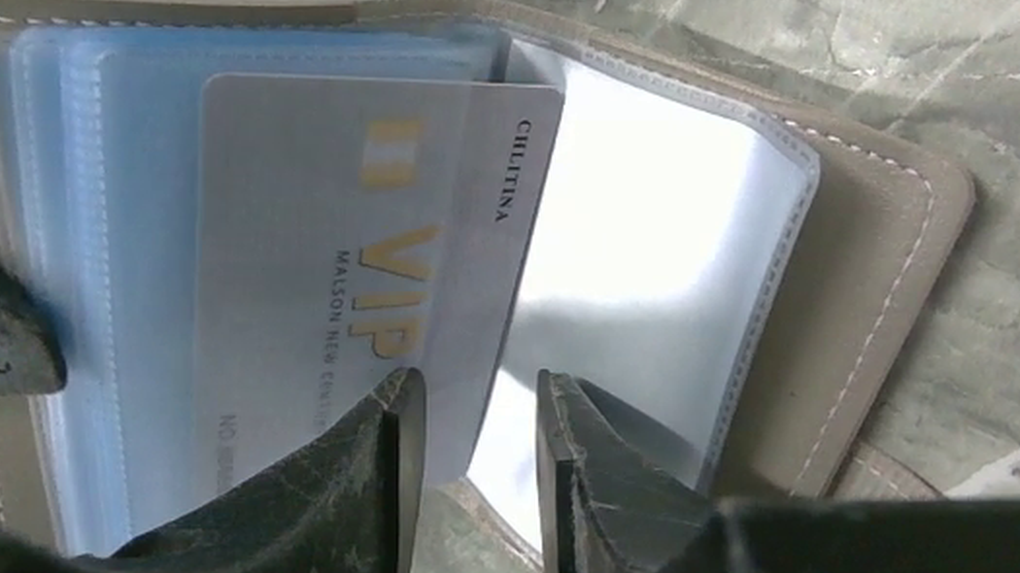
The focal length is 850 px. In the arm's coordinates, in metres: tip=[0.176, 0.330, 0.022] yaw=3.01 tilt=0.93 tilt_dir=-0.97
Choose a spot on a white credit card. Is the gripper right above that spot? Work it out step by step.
White credit card: at (368, 175)
Going straight down, the gripper lands at: (521, 377)
Offset right in the picture ~ -0.002 m
Offset up in the picture ~ 0.040 m
Picture right, in the arm's axes = (cos(yaw), sin(yaw)) = (cos(3.01), sin(3.01)) = (-0.991, 0.131)
Picture up, in the arm's axes = (-sin(yaw), cos(yaw)) = (-0.131, -0.991)
Move = offset right * picture right + offset up * picture up = -0.002 * (-0.991, 0.131) + 0.040 * (-0.131, -0.991) = (-0.003, -0.040) m
Target = tip + move = (0.176, 0.330) + (-0.003, -0.040) = (0.173, 0.290) m
Length of the move = sqrt((-0.003)**2 + (-0.040)**2) = 0.040 m
Lined up (within 0.02 m)? 0.040 >= 0.02, so no
